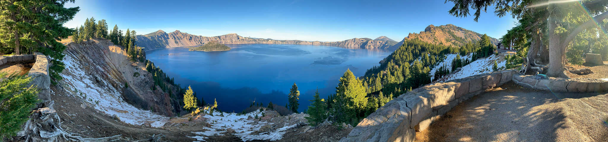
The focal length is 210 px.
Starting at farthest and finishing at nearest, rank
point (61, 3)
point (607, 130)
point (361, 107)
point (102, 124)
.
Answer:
1. point (361, 107)
2. point (61, 3)
3. point (102, 124)
4. point (607, 130)

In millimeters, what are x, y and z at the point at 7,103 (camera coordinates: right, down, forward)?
(-7381, 816, 5348)

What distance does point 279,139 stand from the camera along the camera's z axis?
12.3 m

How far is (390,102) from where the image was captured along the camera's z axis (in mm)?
7453

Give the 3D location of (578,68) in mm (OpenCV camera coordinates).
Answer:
(17983, -146, 14086)

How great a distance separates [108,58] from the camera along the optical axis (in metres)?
49.8

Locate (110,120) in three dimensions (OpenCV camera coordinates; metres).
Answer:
(-12.21, 3.10, 13.55)

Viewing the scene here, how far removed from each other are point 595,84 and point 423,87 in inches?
244

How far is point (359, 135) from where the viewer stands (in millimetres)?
5699

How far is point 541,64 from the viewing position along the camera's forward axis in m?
14.2

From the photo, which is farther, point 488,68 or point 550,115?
point 488,68

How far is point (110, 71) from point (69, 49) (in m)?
9.53

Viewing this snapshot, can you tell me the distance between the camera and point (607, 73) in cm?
1279

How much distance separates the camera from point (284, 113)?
57.6m

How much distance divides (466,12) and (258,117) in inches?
968

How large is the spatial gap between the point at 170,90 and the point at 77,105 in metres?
70.5

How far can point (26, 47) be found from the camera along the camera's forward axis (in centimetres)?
1324

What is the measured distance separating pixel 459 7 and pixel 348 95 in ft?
50.7

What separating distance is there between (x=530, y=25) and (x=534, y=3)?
139 centimetres

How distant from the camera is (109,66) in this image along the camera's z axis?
44938mm

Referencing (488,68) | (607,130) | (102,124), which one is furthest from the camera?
(488,68)

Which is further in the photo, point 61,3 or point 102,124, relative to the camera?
point 61,3

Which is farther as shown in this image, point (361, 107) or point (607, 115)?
point (361, 107)
